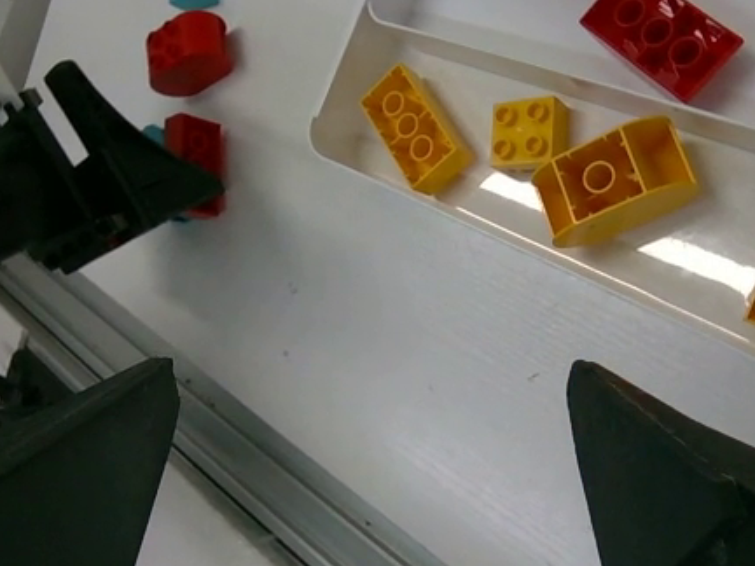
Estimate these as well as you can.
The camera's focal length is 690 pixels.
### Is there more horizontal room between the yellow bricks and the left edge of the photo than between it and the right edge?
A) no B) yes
B

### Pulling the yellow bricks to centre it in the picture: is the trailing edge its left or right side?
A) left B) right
B

